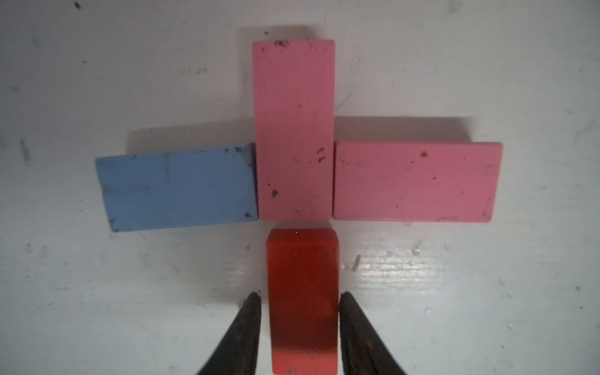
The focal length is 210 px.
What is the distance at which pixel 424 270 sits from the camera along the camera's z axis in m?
0.099

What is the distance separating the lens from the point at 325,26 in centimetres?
8.1

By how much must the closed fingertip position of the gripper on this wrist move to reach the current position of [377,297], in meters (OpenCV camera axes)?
(0.038, 0.002, 0.007)

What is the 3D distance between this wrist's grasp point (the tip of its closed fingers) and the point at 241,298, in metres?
0.030

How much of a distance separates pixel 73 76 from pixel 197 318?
115 mm

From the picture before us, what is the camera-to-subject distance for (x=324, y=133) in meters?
0.075

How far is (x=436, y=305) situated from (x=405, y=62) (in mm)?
104

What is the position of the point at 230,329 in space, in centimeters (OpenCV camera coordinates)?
(-2.3, 4.7, 7.3)

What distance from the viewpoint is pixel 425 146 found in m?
0.075

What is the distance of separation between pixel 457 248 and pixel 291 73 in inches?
3.98

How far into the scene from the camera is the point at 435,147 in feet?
0.245

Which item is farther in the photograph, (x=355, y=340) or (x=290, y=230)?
(x=290, y=230)

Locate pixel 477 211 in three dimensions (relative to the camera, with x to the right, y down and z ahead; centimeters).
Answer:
(6.7, 1.0, 7.9)

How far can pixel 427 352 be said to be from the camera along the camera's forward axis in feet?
0.351

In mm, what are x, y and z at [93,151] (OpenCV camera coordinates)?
(-90, -13, 92)

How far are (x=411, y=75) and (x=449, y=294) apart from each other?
0.314ft

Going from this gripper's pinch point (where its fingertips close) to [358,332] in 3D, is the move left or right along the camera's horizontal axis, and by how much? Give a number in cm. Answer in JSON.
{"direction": "right", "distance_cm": 2.0}

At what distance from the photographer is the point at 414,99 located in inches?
3.33

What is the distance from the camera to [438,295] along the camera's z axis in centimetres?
10.1

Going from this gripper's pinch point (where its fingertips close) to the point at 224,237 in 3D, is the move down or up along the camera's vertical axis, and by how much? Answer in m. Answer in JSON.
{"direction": "up", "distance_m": 0.027}

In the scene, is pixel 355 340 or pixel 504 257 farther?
pixel 504 257

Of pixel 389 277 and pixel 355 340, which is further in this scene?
pixel 389 277

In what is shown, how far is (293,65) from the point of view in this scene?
2.80 inches

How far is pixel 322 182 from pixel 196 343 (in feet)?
0.344

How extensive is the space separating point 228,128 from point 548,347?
183mm
